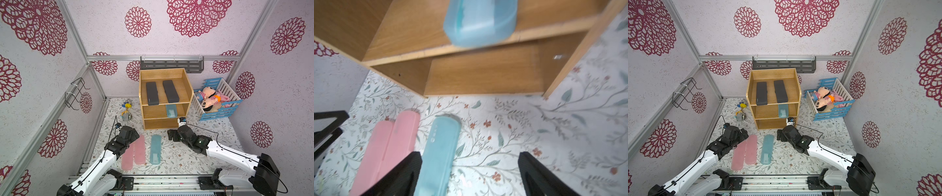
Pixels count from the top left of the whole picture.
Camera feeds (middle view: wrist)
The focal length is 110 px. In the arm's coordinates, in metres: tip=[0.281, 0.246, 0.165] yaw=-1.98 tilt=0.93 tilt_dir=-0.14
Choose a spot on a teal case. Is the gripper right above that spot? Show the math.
Teal case: pixel (440, 152)
Spot straight below the gripper: (495, 153)
Error right in the picture ~ -0.124 m
Error up in the picture ~ -0.001 m
Picture right, in the arm's axes = (cos(yaw), sin(yaw)) = (cos(-1.98), sin(-1.98)) = (-0.398, -0.917)
Picture up, in the arm's axes = (-sin(yaw), cos(yaw)) = (0.917, -0.398)
Move = error right * picture right + error up * picture up = -0.124 * (-0.398, -0.917) + (-0.001) * (0.917, -0.398) = (0.048, 0.114) m
Target = tip + move = (0.281, 0.246) + (0.048, 0.114) = (0.329, 0.360) m
Length of the move = sqrt(0.048**2 + 0.114**2) = 0.124 m
Lined up (within 0.02 m)? 0.124 >= 0.02, so no
